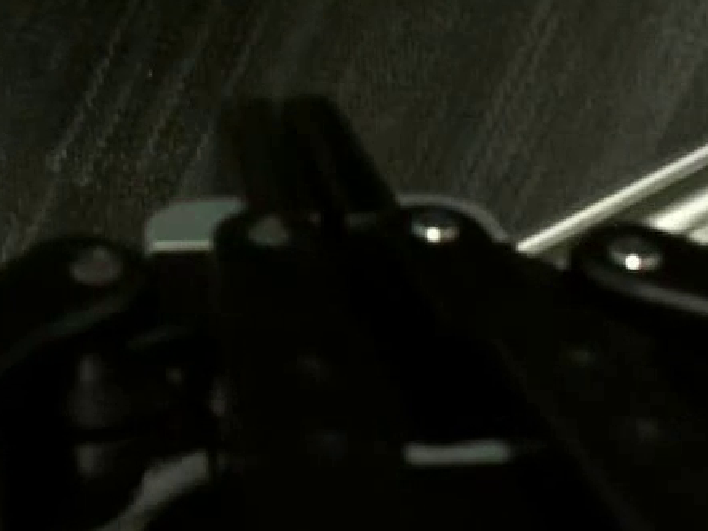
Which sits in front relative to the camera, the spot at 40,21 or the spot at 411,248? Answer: The spot at 411,248.
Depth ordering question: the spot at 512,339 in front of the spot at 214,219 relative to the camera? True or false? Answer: True.
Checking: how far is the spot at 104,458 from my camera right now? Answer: Roughly 4.9 in.
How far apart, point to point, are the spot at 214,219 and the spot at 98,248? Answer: Roughly 0.7 in.
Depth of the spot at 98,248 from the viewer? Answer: Roughly 4.9 in.
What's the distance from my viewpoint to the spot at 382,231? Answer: Roughly 5.4 in.
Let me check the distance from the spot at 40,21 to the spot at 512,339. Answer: Roughly 38.3 in.
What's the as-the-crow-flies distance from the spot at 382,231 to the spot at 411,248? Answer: Roughly 0.3 in.
